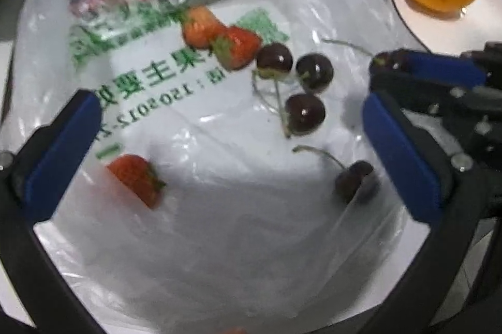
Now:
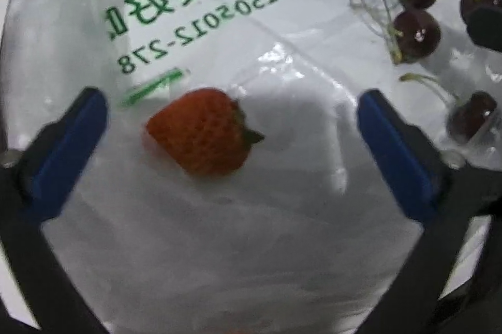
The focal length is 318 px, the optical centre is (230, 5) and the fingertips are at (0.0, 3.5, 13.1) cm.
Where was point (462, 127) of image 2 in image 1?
[342, 190]
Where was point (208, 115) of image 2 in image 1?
[129, 168]
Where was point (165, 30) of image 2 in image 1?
[110, 117]
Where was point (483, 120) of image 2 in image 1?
[359, 183]
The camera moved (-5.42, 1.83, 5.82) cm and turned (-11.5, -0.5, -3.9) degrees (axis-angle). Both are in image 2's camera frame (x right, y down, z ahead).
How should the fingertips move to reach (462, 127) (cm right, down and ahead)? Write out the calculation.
In image 1: (342, 190)
Lens distortion: too large to triangulate
Depth by eye ~ 11.9 cm
Right of the camera ~ 11.7 cm
Down from the camera ~ 6.1 cm
Offset = (right, down, depth) - fingertips = (11.7, 6.1, 11.9) - (0.0, 3.5, 13.1) = (11.7, 2.6, -1.2) cm
Would closing now pinch that exact spot? no
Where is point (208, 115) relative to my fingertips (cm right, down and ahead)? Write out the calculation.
In image 1: (129, 168)
Lens distortion: too large to triangulate
Depth by eye ~ 10.5 cm
Right of the camera ~ -0.8 cm
Down from the camera ~ 3.8 cm
Offset = (right, down, depth) - fingertips = (-0.8, 3.8, 10.5) - (0.0, 3.5, 13.1) = (-0.8, 0.3, -2.6) cm
Would closing now pinch that exact spot? maybe
